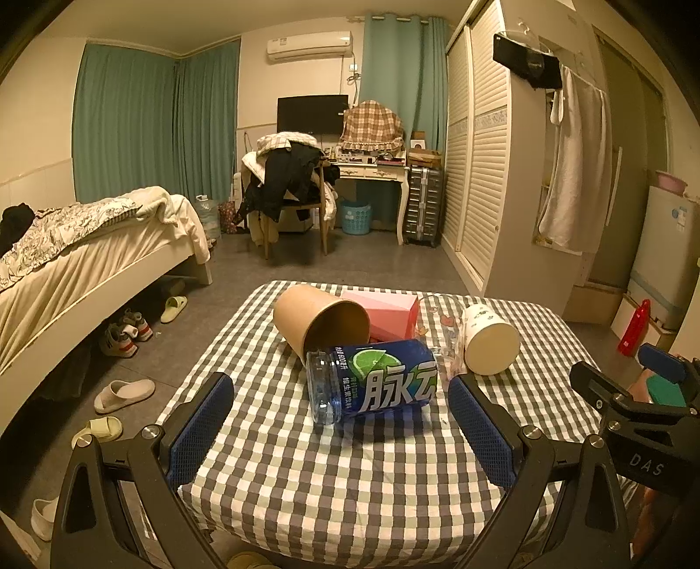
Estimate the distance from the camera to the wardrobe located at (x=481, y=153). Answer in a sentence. The estimated depth of the wardrobe located at (x=481, y=153) from the camera is 55.3in.
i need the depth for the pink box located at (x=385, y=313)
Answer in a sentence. The camera's distance to the pink box located at (x=385, y=313) comes out to 12.4in.
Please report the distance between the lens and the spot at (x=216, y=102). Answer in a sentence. The camera sees the spot at (x=216, y=102) at a depth of 92.4in.
